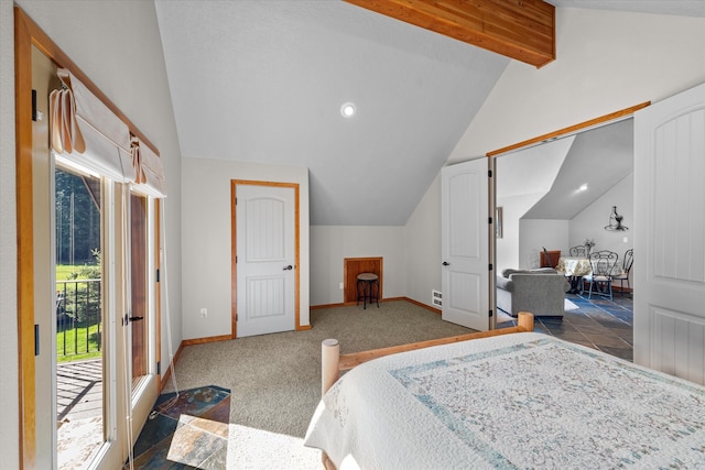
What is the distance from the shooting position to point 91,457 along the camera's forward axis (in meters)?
1.48

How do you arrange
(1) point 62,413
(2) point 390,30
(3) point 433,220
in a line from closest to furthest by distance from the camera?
(1) point 62,413 < (2) point 390,30 < (3) point 433,220

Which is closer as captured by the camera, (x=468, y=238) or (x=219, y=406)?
(x=219, y=406)

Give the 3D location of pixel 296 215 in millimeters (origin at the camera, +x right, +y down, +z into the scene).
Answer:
(-752, -268, 4070)

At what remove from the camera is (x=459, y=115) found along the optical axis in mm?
3883

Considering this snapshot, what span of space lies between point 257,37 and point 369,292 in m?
4.10

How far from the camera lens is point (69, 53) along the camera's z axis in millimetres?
1254

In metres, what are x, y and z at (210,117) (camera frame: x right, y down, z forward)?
(-1.54, -1.29, 3.28)

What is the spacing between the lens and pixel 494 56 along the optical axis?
3.37 meters

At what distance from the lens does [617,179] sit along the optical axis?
6547 mm

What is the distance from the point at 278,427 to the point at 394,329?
2.26 metres

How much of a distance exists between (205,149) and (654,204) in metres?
4.23

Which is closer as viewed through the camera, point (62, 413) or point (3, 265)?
point (3, 265)

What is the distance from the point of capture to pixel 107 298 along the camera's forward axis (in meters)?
1.63

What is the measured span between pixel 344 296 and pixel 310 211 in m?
1.63

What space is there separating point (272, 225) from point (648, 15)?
13.1 ft

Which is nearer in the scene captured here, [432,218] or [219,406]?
[219,406]

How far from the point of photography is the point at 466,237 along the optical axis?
4.01 metres

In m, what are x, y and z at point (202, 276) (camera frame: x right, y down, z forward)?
(-1.80, 0.50, 3.61)

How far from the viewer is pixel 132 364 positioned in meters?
2.02

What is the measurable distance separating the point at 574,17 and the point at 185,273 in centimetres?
476

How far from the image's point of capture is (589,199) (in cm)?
702

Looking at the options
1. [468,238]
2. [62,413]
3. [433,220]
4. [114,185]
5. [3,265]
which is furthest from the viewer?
[433,220]
